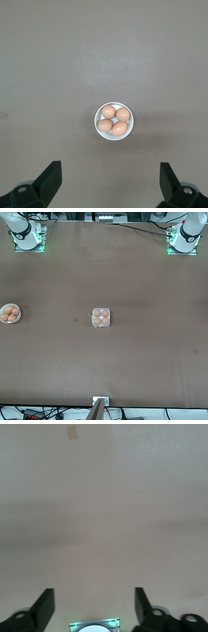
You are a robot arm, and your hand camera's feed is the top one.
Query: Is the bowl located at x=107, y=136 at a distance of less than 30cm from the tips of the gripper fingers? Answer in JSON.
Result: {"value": false}
